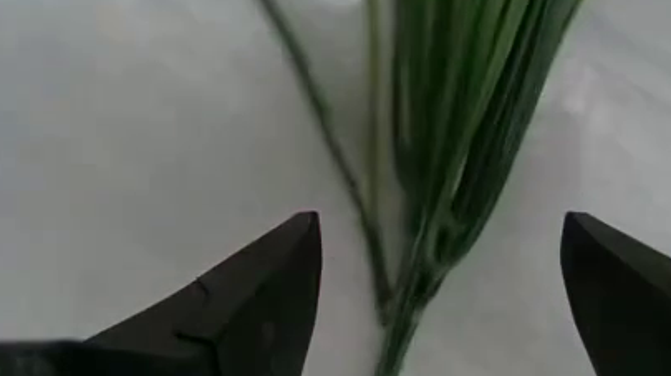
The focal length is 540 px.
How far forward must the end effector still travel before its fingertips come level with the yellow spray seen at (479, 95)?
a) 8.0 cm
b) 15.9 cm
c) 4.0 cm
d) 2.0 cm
d
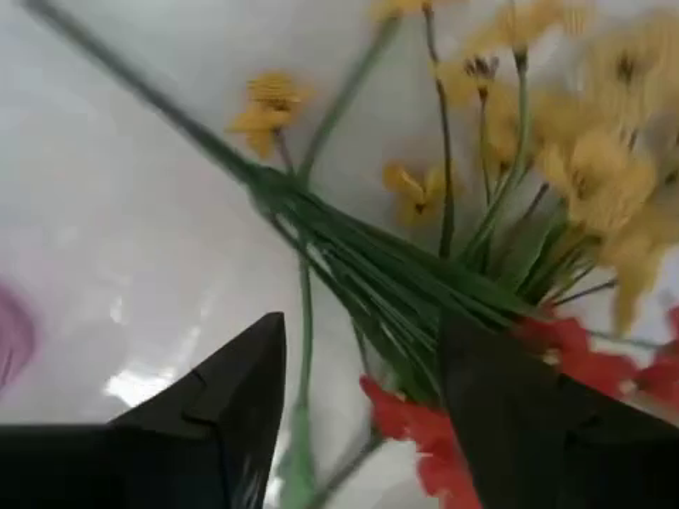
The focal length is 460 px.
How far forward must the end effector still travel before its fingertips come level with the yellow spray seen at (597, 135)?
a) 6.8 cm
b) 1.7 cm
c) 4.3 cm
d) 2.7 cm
a
